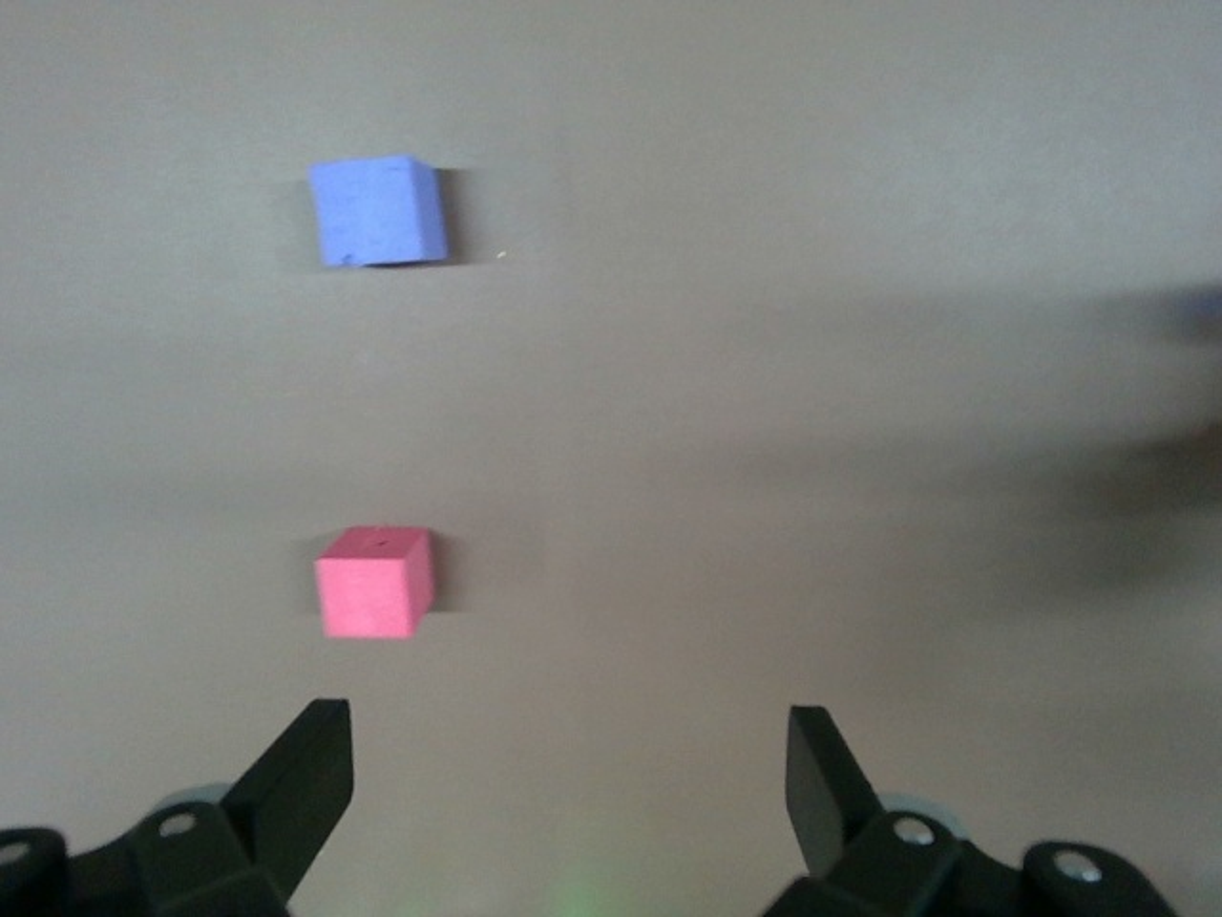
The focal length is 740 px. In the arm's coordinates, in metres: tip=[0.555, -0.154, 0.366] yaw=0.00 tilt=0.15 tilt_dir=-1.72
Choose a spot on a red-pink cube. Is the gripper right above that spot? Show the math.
Red-pink cube: at (377, 583)
Spot straight below the gripper: (613, 430)
Gap right in the picture: about -0.161 m
Gap up in the picture: about -0.093 m
Picture right, in the arm's axes = (cos(yaw), sin(yaw)) = (cos(0.00), sin(0.00)) = (1.000, 0.000)
Picture up, in the arm's axes = (-sin(yaw), cos(yaw)) = (0.000, 1.000)
Move = gap right * picture right + gap up * picture up = -0.161 * (1.000, 0.000) + (-0.093) * (0.000, 1.000) = (-0.161, -0.093) m
Goal = tip + move = (0.555, -0.154) + (-0.161, -0.093) = (0.394, -0.247) m
Length of the move = sqrt((-0.161)^2 + (-0.093)^2) = 0.186 m
Lined up (within 0.02 m)? 0.186 >= 0.02, so no
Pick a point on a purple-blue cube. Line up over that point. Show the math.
Purple-blue cube: at (379, 213)
Spot straight below the gripper: (613, 430)
Gap right in the picture: about -0.134 m
Gap up in the picture: about 0.145 m
Picture right, in the arm's axes = (cos(yaw), sin(yaw)) = (cos(0.00), sin(0.00)) = (1.000, 0.000)
Picture up, in the arm's axes = (-sin(yaw), cos(yaw)) = (0.000, 1.000)
Move = gap right * picture right + gap up * picture up = -0.134 * (1.000, 0.000) + 0.145 * (0.000, 1.000) = (-0.134, 0.145) m
Goal = tip + move = (0.555, -0.154) + (-0.134, 0.145) = (0.421, -0.009) m
Length of the move = sqrt((-0.134)^2 + 0.145^2) = 0.197 m
Lined up before moving (within 0.02 m)? 0.197 >= 0.02, so no
